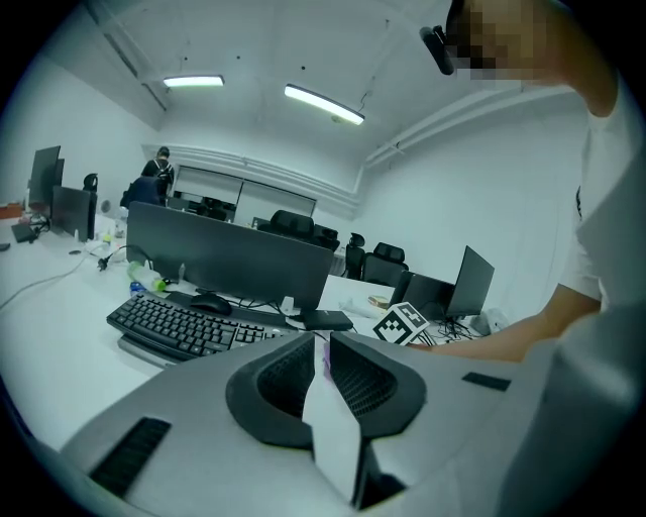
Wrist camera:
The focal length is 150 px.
What distance is point (327, 292) from the camera at, in m? Roughly 0.84 metres.
Which would the camera see as farther away: point (462, 218) or point (298, 314)? It's point (462, 218).
please estimate depth for point (191, 197)
In m, please. Around 2.78 metres.
How far from the camera would you say point (255, 160) is, in m? About 2.39 metres from the camera.
